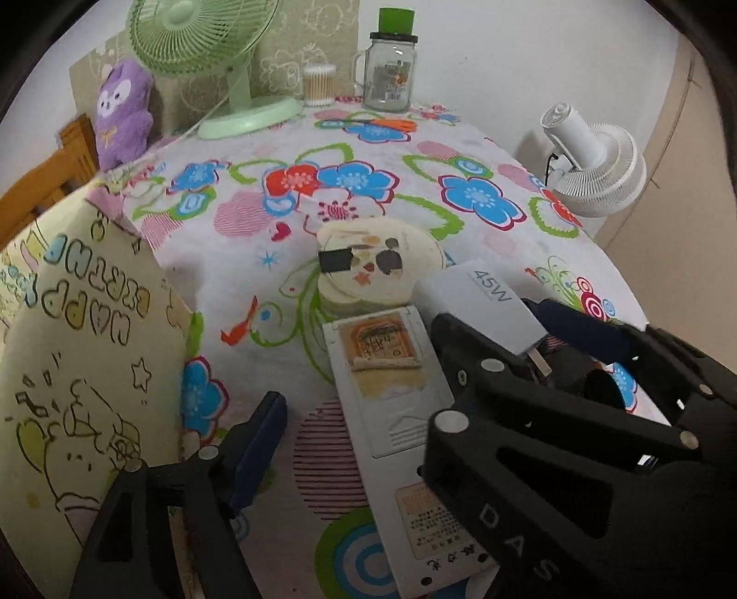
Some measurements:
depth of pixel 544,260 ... 7 inches
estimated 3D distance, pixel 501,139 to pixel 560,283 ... 24 inches
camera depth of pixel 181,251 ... 7 inches
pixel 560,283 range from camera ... 7 inches
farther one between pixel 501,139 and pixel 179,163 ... pixel 501,139
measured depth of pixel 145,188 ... 9 inches
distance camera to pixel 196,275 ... 6 inches
